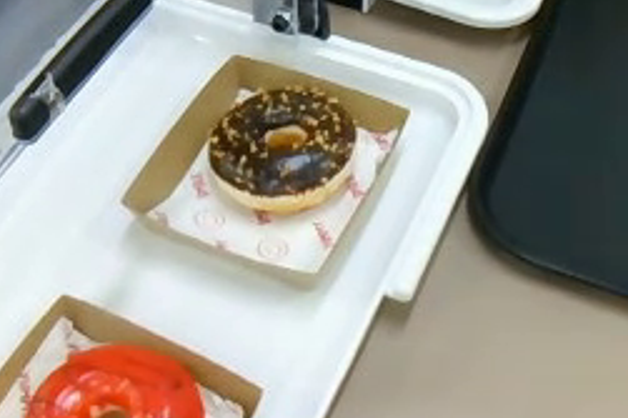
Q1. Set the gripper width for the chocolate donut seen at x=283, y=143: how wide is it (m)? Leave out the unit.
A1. 0.088

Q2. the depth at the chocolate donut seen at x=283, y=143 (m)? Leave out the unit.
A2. 0.558

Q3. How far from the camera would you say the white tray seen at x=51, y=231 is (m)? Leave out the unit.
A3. 0.537

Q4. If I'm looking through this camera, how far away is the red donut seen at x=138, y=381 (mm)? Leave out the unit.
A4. 441

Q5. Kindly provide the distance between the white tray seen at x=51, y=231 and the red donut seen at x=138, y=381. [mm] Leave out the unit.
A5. 143

